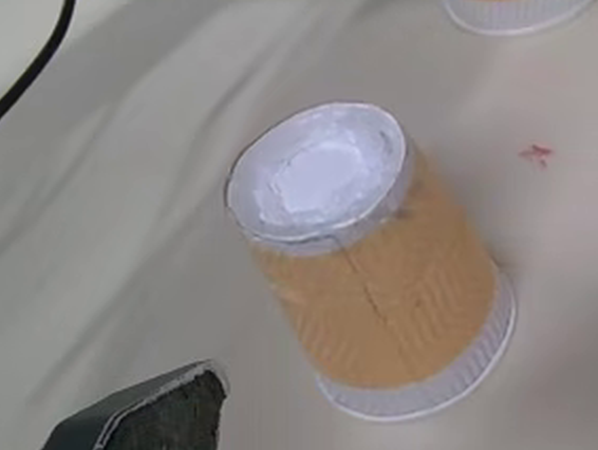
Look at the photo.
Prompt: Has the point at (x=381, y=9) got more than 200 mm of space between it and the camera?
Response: yes

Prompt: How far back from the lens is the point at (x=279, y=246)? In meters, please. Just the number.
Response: 0.222

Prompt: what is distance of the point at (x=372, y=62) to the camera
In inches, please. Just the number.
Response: 14.8

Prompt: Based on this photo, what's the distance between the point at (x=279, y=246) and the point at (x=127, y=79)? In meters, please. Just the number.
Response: 0.229

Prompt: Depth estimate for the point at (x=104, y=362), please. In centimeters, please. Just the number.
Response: 31.6

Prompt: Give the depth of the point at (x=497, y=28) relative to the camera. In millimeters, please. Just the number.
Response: 361

